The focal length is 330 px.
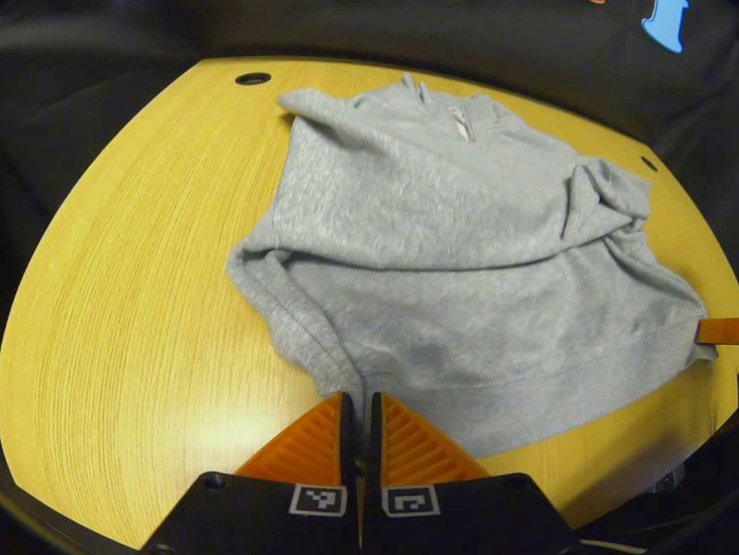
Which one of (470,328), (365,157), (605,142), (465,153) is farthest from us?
(605,142)

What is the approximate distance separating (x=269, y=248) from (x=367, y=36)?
16.57 inches

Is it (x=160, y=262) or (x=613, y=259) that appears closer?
(x=160, y=262)

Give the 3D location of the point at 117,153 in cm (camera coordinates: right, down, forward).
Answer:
(-28.7, -15.6, 26.3)

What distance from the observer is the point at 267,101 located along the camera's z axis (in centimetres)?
34.2

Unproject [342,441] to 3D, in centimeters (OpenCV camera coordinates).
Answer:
(-0.9, 6.7, 10.4)

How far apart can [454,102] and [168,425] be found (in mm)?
499

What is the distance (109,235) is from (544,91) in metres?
0.681

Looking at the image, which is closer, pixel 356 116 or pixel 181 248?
pixel 181 248

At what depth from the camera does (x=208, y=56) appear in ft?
1.220

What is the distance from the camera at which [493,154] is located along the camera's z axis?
0.306m

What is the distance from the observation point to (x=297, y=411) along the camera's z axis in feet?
0.560

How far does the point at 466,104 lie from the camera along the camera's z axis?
37.4 centimetres

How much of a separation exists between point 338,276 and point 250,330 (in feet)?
0.228

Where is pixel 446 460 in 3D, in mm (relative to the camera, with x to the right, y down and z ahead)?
(26, 70, 91)

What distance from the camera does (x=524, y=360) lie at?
19.2cm

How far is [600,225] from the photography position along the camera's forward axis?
25.2 cm

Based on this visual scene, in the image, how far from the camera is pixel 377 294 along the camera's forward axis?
20.8cm

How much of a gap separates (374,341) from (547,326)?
12.6 centimetres

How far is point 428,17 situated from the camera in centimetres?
32.5

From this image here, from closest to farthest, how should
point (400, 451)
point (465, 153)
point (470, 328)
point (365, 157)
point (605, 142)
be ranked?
point (400, 451) → point (470, 328) → point (365, 157) → point (465, 153) → point (605, 142)

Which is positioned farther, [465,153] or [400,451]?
[465,153]

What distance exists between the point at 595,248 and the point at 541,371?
15.5 centimetres
